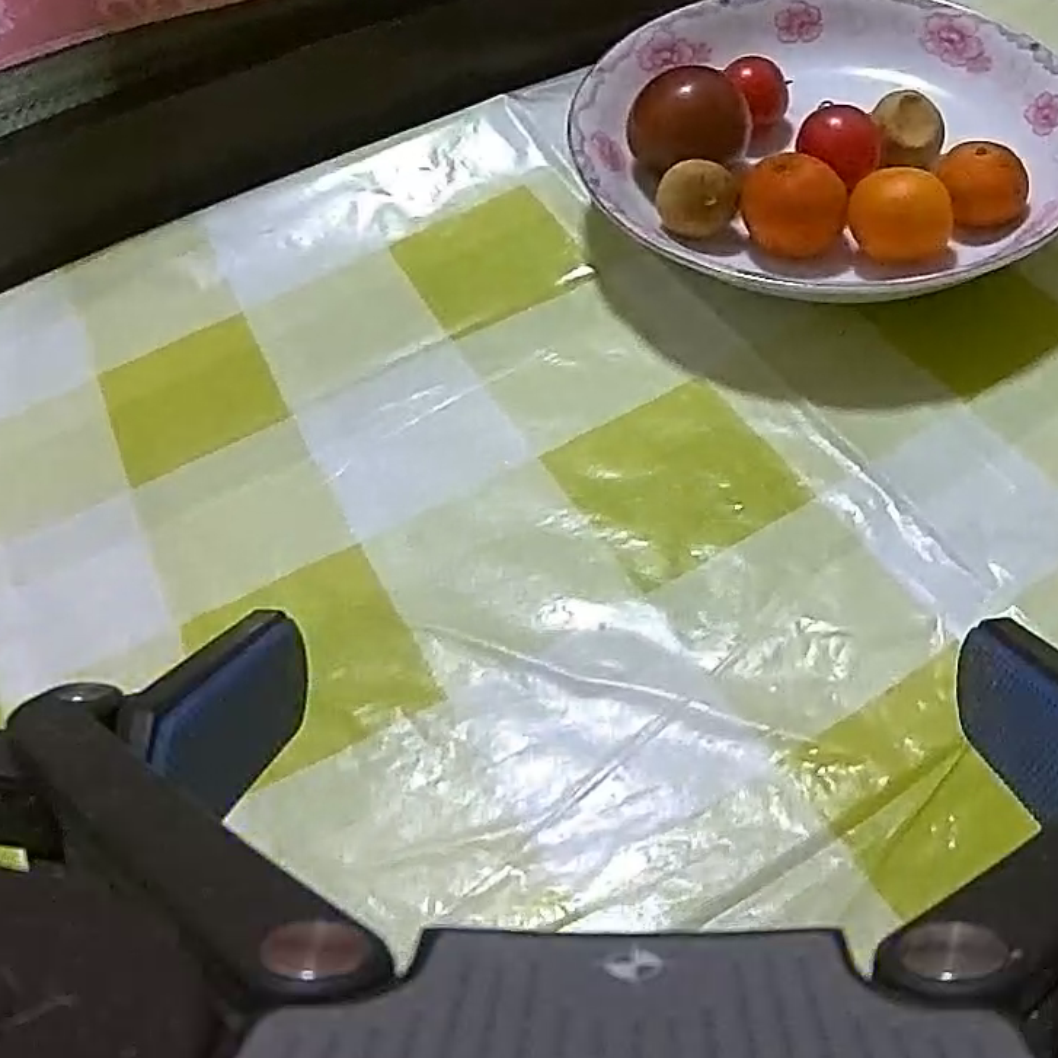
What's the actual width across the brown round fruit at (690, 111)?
4.2 cm
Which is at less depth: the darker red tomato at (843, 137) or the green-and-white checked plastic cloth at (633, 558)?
The green-and-white checked plastic cloth
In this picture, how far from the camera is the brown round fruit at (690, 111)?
35.5 cm
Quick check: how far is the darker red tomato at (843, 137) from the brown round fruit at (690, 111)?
5.2 cm
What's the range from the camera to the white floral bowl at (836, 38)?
42.0 cm
